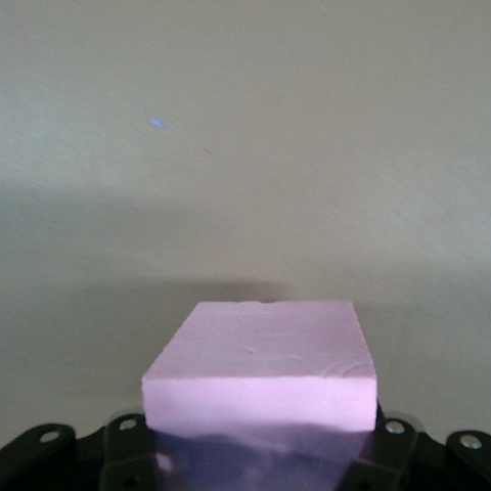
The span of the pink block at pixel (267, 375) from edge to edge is 6 cm.
